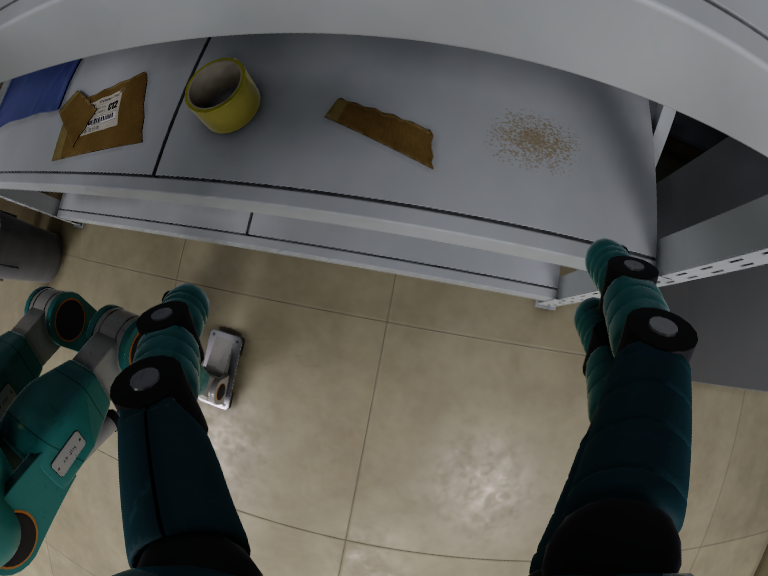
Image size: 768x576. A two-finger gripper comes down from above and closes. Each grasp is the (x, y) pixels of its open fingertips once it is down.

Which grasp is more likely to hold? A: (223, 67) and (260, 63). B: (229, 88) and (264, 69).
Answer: B

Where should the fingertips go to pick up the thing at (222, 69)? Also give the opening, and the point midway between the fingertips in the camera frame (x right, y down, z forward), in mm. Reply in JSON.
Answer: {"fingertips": [[231, 89], [270, 87]], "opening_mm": 58, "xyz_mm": [-178, -267, 450]}

